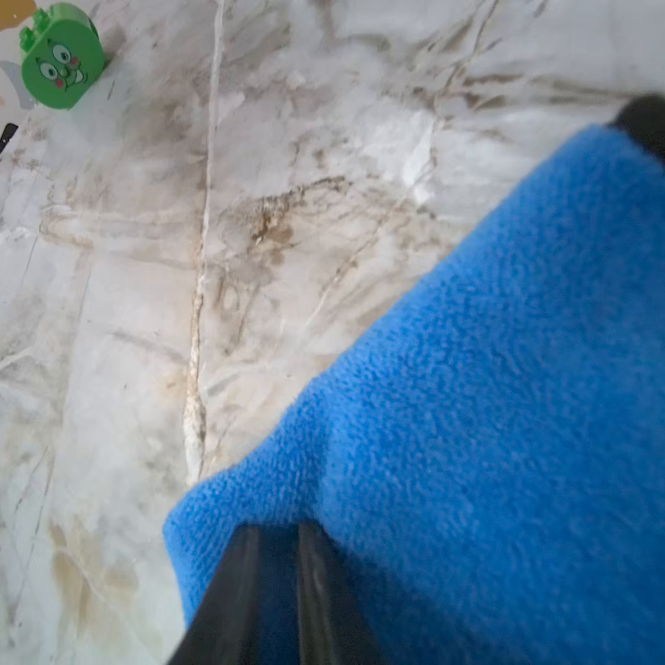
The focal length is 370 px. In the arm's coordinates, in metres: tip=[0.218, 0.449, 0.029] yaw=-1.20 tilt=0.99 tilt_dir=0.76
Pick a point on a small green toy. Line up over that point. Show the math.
Small green toy: pixel (64, 63)
Going straight down, the gripper lands at: (282, 542)
Offset right in the image ≈ -0.168 m
Offset up in the image ≈ 0.277 m
Image right, in the arm's axes = (cos(yaw), sin(yaw)) = (cos(-1.20), sin(-1.20)) = (0.362, -0.932)
Image up, in the arm's axes = (-sin(yaw), cos(yaw)) = (0.932, 0.362)
Move = offset right · image right + offset up · image up = -0.168 · (0.362, -0.932) + 0.277 · (0.932, 0.362) = (0.197, 0.257) m
New position = tip + move = (0.218, 0.449) + (0.197, 0.257) = (0.415, 0.706) m
Distance to move = √(0.197² + 0.257²) = 0.324 m
Lined up before moving (within 0.02 m)? 0.324 ≥ 0.02, so no
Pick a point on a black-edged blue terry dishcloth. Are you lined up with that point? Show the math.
Black-edged blue terry dishcloth: pixel (548, 458)
Going straight down, the gripper lands at: (282, 542)
Offset right in the image ≈ 0.061 m
Offset up in the image ≈ 0.017 m
Image right, in the arm's axes = (cos(yaw), sin(yaw)) = (cos(-1.20), sin(-1.20)) = (0.362, -0.932)
Image up, in the arm's axes = (-sin(yaw), cos(yaw)) = (0.932, 0.362)
Move = offset right · image right + offset up · image up = 0.061 · (0.362, -0.932) + 0.017 · (0.932, 0.362) = (0.038, -0.051) m
New position = tip + move = (0.218, 0.449) + (0.038, -0.051) = (0.256, 0.398) m
Distance to move = √(0.038² + (-0.051)²) = 0.064 m
Lined up (within 0.02 m)? 0.064 ≥ 0.02, so no
